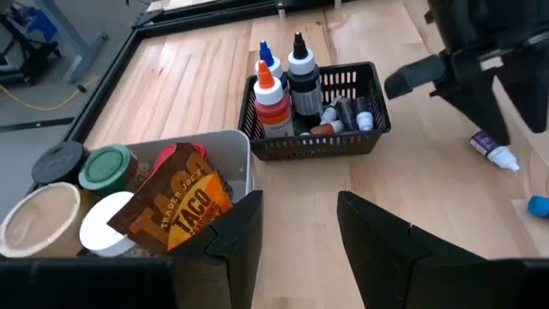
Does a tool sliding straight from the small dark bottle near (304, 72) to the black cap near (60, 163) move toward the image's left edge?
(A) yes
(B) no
(A)
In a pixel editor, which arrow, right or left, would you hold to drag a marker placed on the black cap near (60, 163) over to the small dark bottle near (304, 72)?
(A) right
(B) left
(A)
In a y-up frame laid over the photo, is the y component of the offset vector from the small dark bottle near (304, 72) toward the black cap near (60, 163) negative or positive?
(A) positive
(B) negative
(B)
